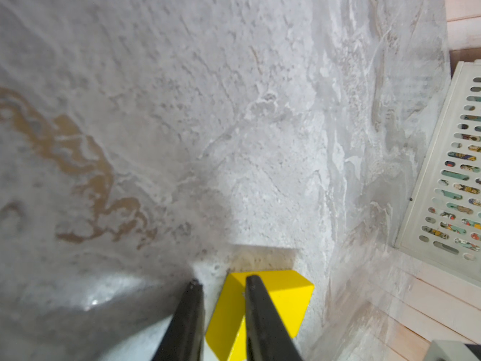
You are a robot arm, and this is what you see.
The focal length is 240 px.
Input: Aligning with the yellow block seen at (289, 289). Lateral correction? Vertical correction?
Output: That's 32 millimetres to the right and 21 millimetres down.
Input: how far in front of the tool tip is the yellow block seen at (289, 289), along the approach
Output: 14 millimetres or so.
